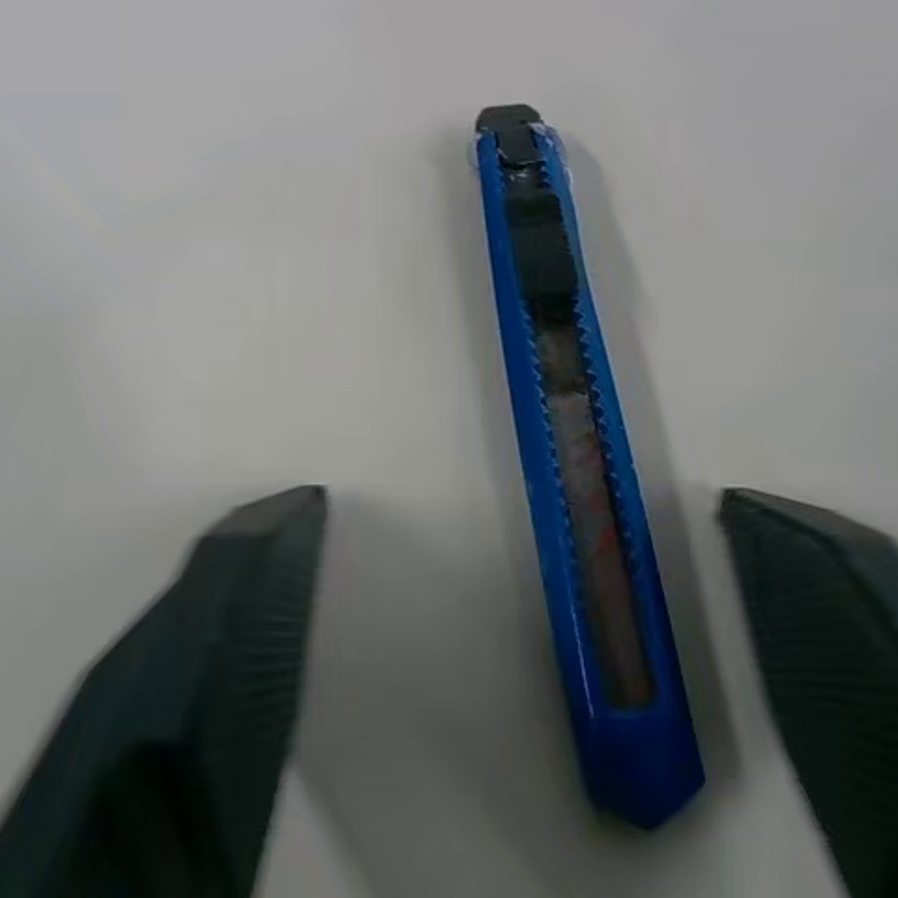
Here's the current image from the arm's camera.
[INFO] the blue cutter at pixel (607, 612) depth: 95 millimeters
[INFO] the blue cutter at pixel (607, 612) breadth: 15 millimeters
